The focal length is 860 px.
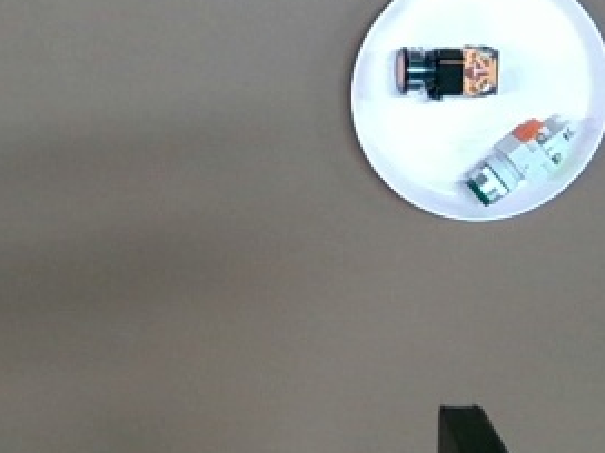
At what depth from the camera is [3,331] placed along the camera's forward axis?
2.187 ft

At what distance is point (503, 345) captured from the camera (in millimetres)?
688

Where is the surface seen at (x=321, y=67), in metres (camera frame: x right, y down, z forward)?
(0.014, -0.116, 0.624)

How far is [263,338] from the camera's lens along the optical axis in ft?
2.22

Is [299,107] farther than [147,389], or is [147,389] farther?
[147,389]

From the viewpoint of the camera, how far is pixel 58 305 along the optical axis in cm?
66.3

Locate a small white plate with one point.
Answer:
(526, 9)

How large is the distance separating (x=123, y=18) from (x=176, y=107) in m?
0.08

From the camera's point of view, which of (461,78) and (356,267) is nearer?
(461,78)

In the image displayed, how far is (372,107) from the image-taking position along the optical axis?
0.62 m

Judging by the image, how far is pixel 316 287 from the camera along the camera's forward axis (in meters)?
0.67

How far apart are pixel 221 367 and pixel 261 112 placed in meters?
0.20

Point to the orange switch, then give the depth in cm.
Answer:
[448,69], 60.1 cm

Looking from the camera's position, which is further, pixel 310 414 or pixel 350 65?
pixel 310 414

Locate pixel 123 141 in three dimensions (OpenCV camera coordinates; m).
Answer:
(-0.133, -0.064, 0.631)

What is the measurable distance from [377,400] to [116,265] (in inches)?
8.94

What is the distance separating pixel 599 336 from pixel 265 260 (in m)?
0.26

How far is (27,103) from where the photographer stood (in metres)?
0.62

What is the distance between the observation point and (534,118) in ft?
2.09
